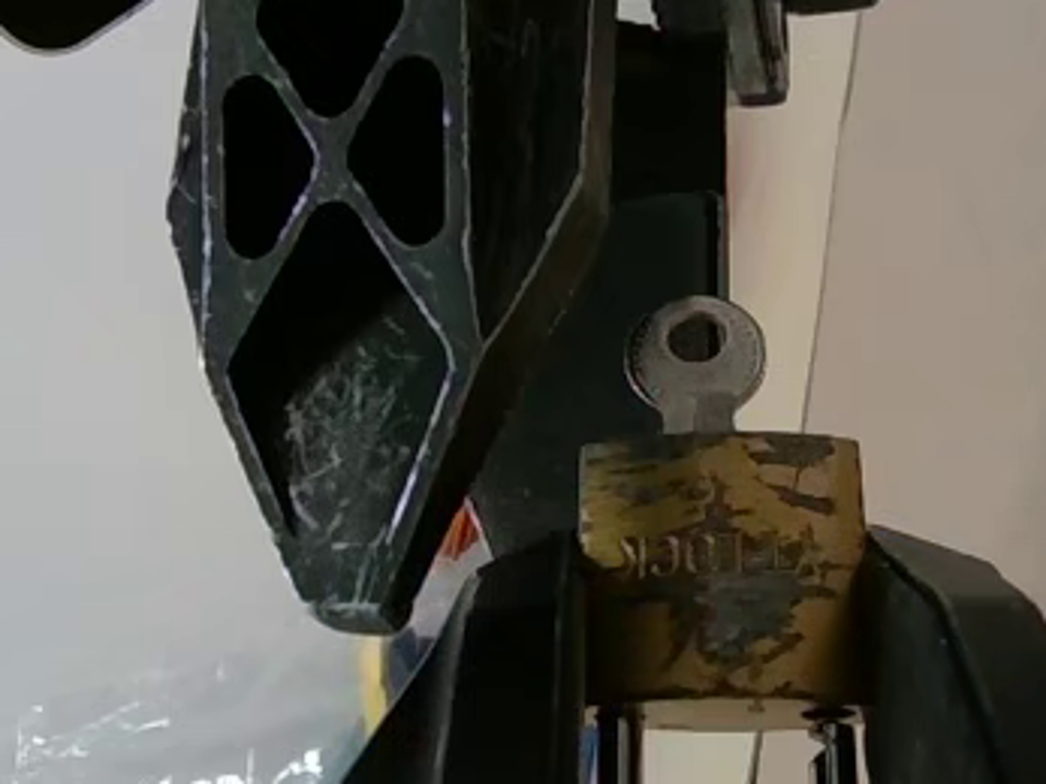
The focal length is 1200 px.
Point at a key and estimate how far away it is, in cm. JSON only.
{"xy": [697, 366], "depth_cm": 10.3}
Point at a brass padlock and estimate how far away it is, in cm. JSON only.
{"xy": [718, 574], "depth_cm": 9.2}
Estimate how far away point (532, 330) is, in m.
0.075
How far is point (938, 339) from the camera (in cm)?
31.8
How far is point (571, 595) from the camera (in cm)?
8.6
